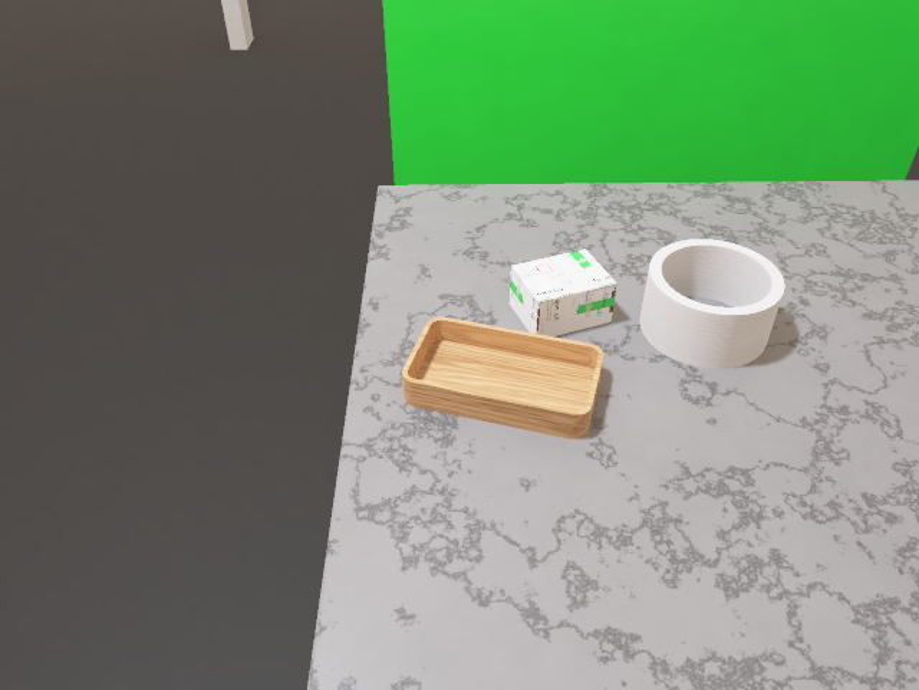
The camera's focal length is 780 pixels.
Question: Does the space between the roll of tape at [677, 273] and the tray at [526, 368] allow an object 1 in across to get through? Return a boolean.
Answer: true

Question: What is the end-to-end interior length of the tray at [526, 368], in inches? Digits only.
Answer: 5

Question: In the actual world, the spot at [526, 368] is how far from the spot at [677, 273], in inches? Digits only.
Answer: 6

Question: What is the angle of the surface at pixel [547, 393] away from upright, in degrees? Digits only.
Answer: 90

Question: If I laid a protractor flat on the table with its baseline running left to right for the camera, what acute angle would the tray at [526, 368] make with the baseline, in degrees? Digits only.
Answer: 16

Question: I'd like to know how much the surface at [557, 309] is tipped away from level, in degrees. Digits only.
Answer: 90

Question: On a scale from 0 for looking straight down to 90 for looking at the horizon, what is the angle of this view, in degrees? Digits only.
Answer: 50

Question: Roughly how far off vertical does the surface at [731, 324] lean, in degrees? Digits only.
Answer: 0

